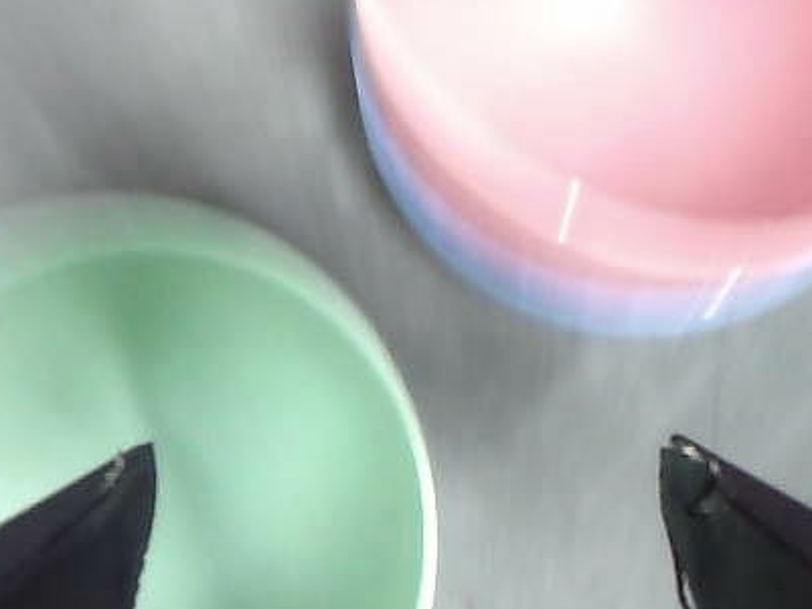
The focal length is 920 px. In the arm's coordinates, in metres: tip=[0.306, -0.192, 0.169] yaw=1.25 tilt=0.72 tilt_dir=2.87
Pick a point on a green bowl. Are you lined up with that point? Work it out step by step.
Green bowl: pixel (69, 332)
Going straight down, the gripper lands at: (428, 527)
Error right in the picture ≈ -0.093 m
Error up in the picture ≈ 0.052 m
Picture right, in the arm's axes = (cos(yaw), sin(yaw)) = (cos(1.25), sin(1.25)) = (0.315, 0.949)
Picture up, in the arm's axes = (-sin(yaw), cos(yaw)) = (-0.949, 0.315)
Move = error right × picture right + error up × picture up = -0.093 × (0.315, 0.949) + 0.052 × (-0.949, 0.315) = (-0.079, -0.072) m
Target = tip + move = (0.306, -0.192) + (-0.079, -0.072) = (0.227, -0.264) m
Length of the move = √((-0.079)² + (-0.072)²) = 0.107 m
Lined up (within 0.02 m)? 0.107 ≥ 0.02, so no
